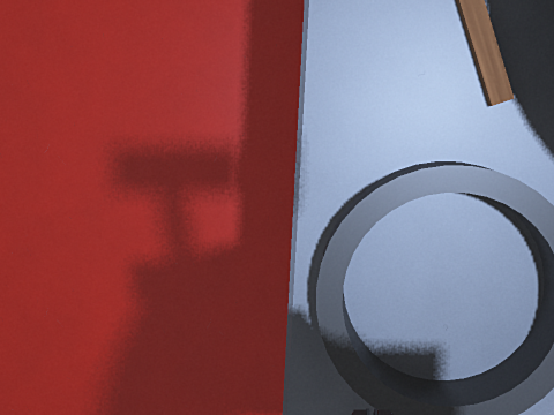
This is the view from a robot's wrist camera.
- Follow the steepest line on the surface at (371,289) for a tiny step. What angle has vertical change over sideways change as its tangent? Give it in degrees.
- 0 deg
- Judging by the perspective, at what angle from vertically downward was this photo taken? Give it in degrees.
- 10 deg
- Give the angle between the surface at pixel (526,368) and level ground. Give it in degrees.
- 90 deg
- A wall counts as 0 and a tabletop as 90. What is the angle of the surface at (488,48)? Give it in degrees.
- 90 deg
